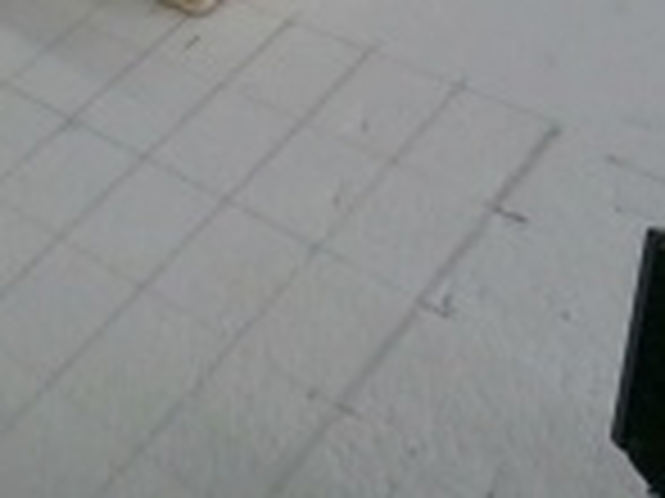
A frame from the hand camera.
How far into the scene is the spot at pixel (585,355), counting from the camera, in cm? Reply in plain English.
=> Looks like 15.7 centimeters.
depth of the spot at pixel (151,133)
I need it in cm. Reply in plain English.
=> The spot at pixel (151,133) sits about 18.7 centimeters away.
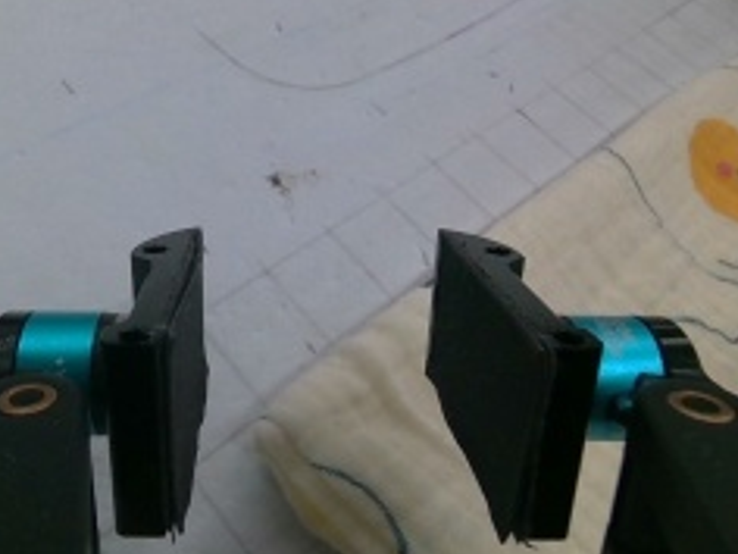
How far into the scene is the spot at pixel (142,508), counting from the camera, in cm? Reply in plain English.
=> Looks like 7.3 centimeters.
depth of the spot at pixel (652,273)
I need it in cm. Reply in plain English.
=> The spot at pixel (652,273) sits about 18.4 centimeters away.
